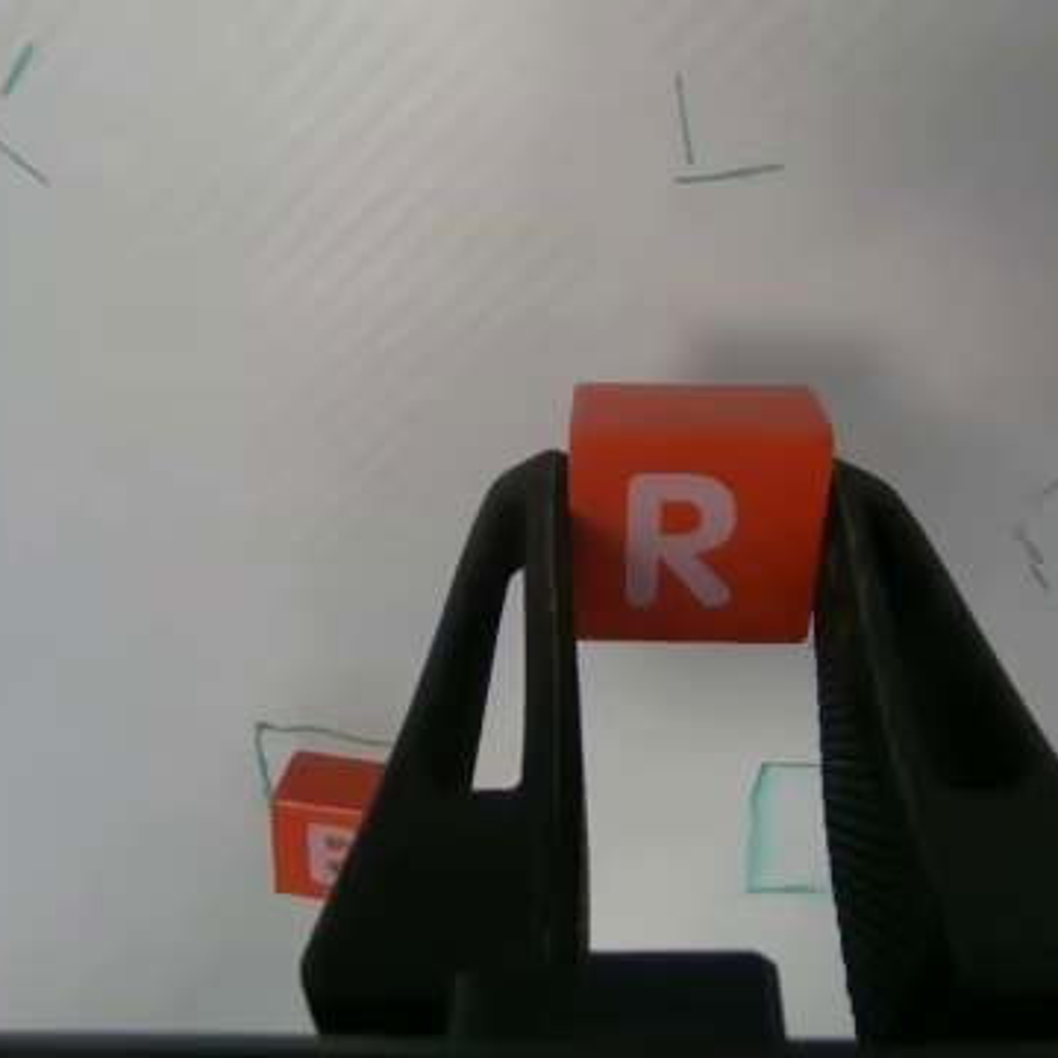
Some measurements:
How wide is the block at (700, 459) from the gripper's point of view? Answer in centimeters. -> approx. 3 centimeters
